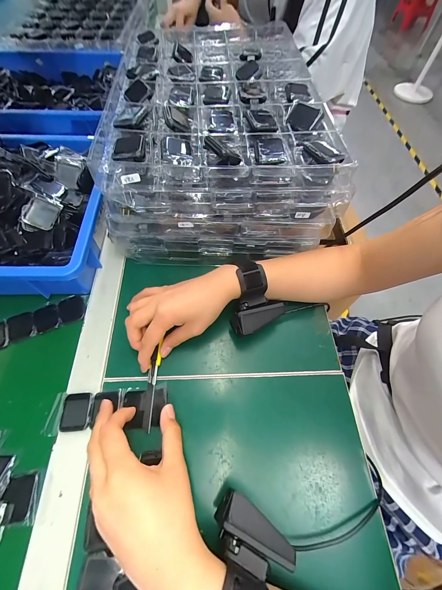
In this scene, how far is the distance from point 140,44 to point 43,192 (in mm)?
348

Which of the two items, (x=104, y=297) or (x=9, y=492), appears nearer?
(x=9, y=492)

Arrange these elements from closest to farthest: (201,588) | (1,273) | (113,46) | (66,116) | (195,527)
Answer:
1. (201,588)
2. (195,527)
3. (1,273)
4. (66,116)
5. (113,46)

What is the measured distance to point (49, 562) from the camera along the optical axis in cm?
23.1

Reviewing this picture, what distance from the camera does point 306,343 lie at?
1.106ft

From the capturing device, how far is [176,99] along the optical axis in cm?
35.2

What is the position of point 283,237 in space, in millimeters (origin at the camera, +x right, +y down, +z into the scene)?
(88, -80, 351)

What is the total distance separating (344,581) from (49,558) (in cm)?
27.0

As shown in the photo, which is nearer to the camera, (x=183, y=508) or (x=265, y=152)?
(x=183, y=508)

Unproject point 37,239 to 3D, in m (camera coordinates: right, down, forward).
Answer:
(-0.234, -0.071, 0.319)

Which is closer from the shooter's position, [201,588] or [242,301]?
[201,588]

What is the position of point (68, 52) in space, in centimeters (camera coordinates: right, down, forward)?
(-37.9, -60.6, 62.3)

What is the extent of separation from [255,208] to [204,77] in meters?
0.252

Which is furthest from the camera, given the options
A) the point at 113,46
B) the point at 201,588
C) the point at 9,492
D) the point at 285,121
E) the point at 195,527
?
the point at 113,46

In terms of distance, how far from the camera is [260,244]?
1.168 feet

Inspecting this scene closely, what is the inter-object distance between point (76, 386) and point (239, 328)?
0.681 ft

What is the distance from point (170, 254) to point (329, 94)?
0.653 m

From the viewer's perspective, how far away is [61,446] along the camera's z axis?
10.75 inches

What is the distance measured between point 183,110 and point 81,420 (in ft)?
1.374

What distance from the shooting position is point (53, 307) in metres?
0.355

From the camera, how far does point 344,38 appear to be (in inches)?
21.87

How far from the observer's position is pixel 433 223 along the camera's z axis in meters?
0.294

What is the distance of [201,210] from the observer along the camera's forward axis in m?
0.318
